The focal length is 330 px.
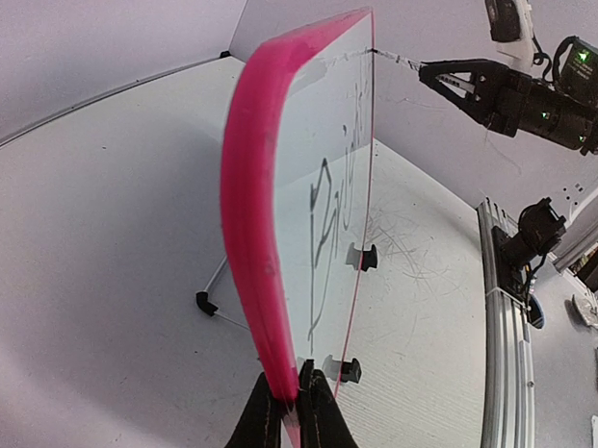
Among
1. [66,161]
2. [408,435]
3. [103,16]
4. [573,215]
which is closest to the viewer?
[408,435]

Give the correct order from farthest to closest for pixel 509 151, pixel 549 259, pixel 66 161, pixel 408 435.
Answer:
pixel 549 259
pixel 509 151
pixel 66 161
pixel 408 435

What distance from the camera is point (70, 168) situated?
326 millimetres

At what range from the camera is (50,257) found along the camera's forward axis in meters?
0.25

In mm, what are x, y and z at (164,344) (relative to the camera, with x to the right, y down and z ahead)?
(-117, 106, 257)

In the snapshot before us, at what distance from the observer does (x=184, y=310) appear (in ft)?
0.94

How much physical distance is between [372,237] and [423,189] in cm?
24.7

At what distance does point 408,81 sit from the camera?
2.068 ft

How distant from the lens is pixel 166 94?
50.2 cm

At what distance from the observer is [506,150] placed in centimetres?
62.6

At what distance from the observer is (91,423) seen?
185mm

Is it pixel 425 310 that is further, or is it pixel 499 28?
pixel 425 310

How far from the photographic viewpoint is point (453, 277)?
48.7cm

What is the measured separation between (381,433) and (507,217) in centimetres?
64.6

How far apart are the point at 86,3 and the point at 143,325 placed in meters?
0.43

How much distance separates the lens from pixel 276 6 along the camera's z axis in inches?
25.12

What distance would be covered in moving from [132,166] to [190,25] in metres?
0.37

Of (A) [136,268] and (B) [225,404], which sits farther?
(A) [136,268]

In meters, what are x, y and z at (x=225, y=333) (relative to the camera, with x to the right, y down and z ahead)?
(-0.068, 0.102, 0.289)

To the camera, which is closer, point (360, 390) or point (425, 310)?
point (360, 390)

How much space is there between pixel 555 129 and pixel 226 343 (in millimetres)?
394

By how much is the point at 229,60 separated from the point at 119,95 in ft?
1.07

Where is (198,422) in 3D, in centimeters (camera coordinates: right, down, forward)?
(-8.0, 16.2, 22.5)
